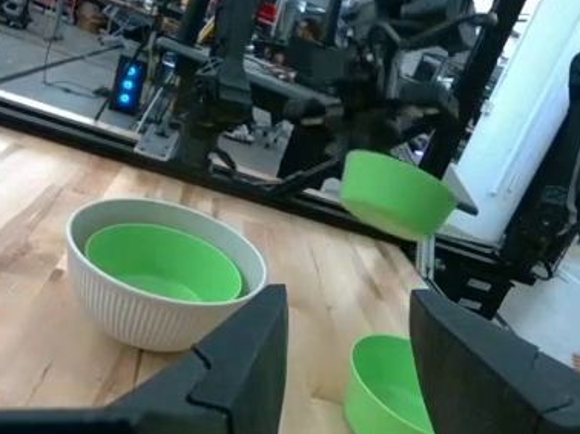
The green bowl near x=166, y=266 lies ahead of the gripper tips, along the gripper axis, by 29.9 centimeters.
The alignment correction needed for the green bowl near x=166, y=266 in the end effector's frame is 13.2 centimeters left and 12.9 centimeters down.
